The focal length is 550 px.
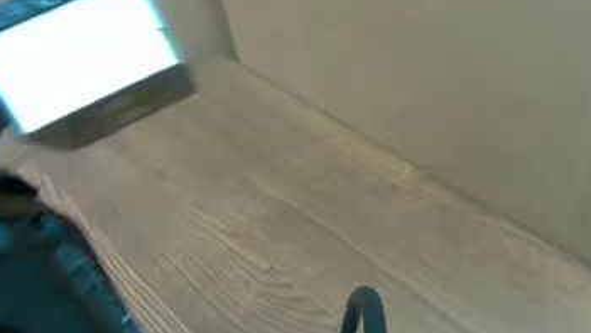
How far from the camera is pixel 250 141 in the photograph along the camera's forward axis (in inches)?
35.52

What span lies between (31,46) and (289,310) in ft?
1.850

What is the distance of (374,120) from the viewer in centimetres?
82.0

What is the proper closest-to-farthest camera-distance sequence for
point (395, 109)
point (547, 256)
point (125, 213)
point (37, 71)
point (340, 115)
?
point (37, 71), point (547, 256), point (395, 109), point (125, 213), point (340, 115)

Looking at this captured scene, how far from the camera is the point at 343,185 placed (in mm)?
792

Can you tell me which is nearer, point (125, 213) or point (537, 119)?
point (537, 119)

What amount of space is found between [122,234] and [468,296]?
47.9 centimetres

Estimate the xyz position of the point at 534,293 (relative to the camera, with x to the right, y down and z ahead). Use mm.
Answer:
(281, 150, 606)

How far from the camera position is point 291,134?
895 millimetres

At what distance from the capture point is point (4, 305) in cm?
13.4

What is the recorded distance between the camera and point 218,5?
3.415 feet

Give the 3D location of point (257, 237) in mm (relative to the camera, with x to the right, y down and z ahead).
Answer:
(-47, 96, 754)

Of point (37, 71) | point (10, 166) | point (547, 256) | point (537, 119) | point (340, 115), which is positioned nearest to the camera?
point (37, 71)

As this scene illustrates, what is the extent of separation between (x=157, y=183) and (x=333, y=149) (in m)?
0.268

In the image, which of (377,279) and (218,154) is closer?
(377,279)

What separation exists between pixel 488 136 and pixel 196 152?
0.468 metres

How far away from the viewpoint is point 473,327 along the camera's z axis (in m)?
0.593

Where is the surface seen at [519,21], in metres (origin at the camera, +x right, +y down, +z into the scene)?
(0.223, -0.146, 0.520)

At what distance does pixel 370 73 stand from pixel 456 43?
0.179m

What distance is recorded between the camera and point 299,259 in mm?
711

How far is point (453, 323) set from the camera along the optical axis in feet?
1.977

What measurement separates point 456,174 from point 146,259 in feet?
1.415

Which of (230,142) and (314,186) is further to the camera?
(230,142)
